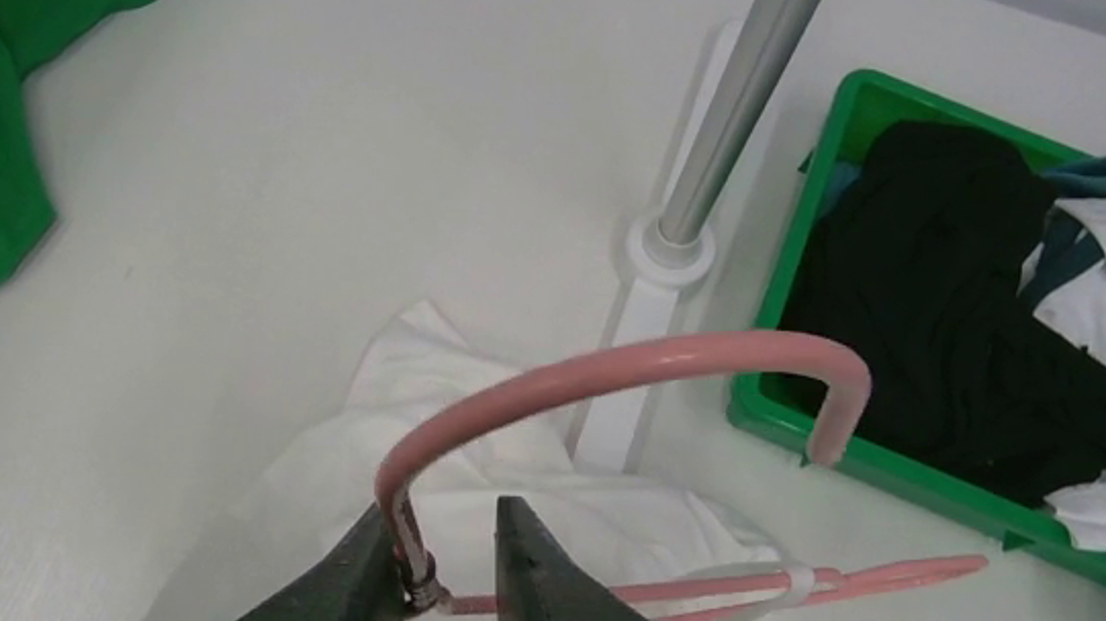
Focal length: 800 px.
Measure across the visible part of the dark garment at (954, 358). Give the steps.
Physical size ~ 22.2 cm
Edge pixels: (877, 140), (1004, 496)
Size in the image = sqrt((1004 - 877)**2 + (496 - 140)**2) = 378 px
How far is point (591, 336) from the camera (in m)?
0.495
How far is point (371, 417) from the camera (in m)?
0.444
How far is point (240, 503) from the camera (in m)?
0.450
